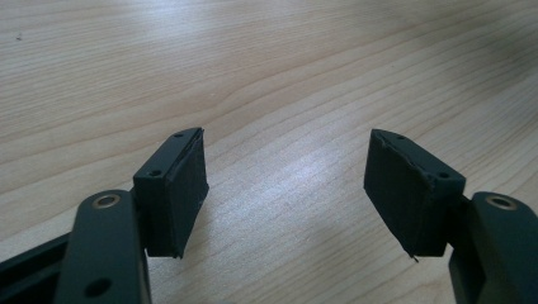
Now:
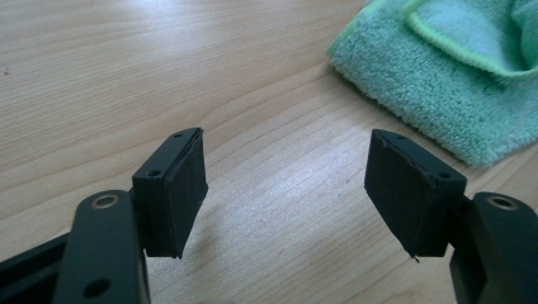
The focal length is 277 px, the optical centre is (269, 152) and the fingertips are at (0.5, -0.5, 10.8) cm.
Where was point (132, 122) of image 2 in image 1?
[152, 97]
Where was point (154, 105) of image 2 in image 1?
[175, 82]
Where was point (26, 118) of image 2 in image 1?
[40, 86]
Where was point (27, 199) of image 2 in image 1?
[43, 169]
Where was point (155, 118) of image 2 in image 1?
[176, 95]
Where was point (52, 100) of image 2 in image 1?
[68, 70]
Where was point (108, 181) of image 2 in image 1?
[128, 155]
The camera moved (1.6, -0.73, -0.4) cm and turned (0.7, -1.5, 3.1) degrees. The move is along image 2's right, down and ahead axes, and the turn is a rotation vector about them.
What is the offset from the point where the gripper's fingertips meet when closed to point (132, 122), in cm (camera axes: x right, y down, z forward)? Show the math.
Match in image 1: (152, 97)
Lens distortion: small
With the camera's turn undone = (152, 97) rotated by (-0.7, 1.5, -3.1) degrees = (158, 107)
Parallax in x = 158 − 132 = 26 px
Pixels from centre = 158 − 269 = -111 px
Depth = (focal length × move right − pixels from centre × move ahead) / parallax = (277 × 1.6 − (-111) × (-0.4)) / 26 = (443.2 − 44.4) / 26 = 398.8 / 26 = 15.3 cm
Right of the camera = (x − centre x) × depth / focal length = (132 − 269) × 15.3 / 277 = -7.6 cm
Down from the camera = (y − centre y) × depth / focal length = (122 − 152) × 15.3 / 277 = -1.7 cm
Offset = (right, down, depth) − fingertips = (-7.6, -1.7, 15.3) − (0.5, -0.5, 10.8) = (-8.1, -1.2, 4.5) cm
Between the fingers? no
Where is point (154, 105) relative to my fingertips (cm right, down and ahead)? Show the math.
Match in image 1: (175, 82)
Lens distortion: small
With the camera's turn undone = (175, 82) rotated by (-0.7, 1.5, -3.1) degrees = (180, 91)
Parallax in x = 180 − 154 = 26 px
Pixels from centre = 180 − 269 = -89 px
Depth = (focal length × move right − pixels from centre × move ahead) / parallax = (277 × 1.6 − (-89) × (-0.4)) / 26 = (443.2 − 35.6) / 26 = 407.6 / 26 = 15.7 cm
Right of the camera = (x − centre x) × depth / focal length = (154 − 269) × 15.7 / 277 = -6.5 cm
Down from the camera = (y − centre y) × depth / focal length = (105 − 152) × 15.7 / 277 = -2.7 cm
Offset = (right, down, depth) − fingertips = (-6.5, -2.7, 15.7) − (0.5, -0.5, 10.8) = (-7.0, -2.2, 4.9) cm
Between the fingers? no
